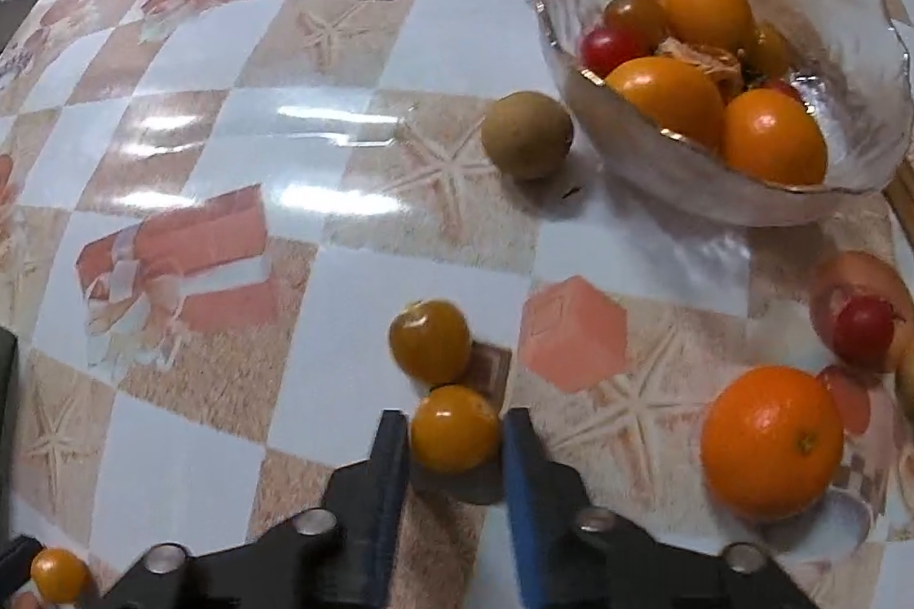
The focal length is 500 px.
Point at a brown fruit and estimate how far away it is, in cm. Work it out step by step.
Pixel: (527, 134)
Opposite edges: (483, 118), (568, 154)
Apparent span = sqrt((568 - 483)**2 + (154 - 118)**2) = 92 px
Real span ~ 2.6 cm
Distance from the camera = focal length * real span / apparent span = 500 * 2.6 / 92 = 14.1 cm
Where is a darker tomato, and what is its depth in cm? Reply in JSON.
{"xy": [430, 341], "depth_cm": 12.1}
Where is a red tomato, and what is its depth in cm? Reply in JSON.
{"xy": [863, 328], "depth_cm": 10.9}
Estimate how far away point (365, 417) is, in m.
0.134
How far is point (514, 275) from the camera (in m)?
0.141
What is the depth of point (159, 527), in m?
0.130
